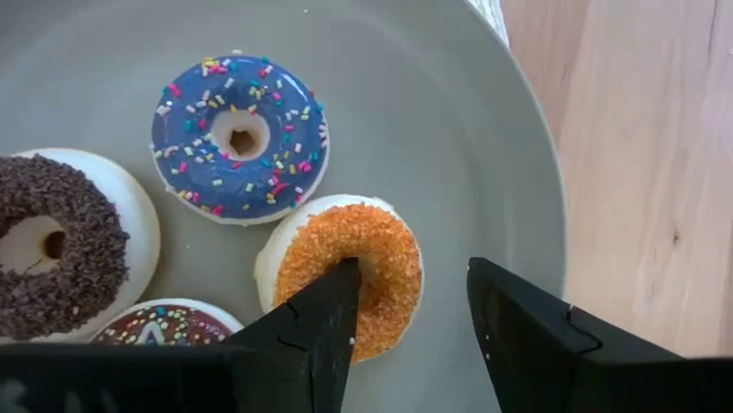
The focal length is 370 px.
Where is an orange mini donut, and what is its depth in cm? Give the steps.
Position in the image: (378, 258)
Endpoints: (276, 227), (416, 311)
Span in pixels = sqrt((416 - 276)^2 + (311 - 227)^2) = 163 px
True span ≈ 4.4 cm
Distance = focal length * true span / span in pixels = 370 * 4.4 / 163 = 10.0 cm
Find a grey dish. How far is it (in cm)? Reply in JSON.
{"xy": [459, 115], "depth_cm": 13.1}
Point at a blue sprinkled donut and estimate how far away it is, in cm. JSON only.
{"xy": [239, 135], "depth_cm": 10.3}
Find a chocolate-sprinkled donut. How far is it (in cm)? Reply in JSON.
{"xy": [47, 248], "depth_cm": 9.3}
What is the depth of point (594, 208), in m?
0.148
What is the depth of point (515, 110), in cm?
12.4
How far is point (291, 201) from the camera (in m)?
0.100
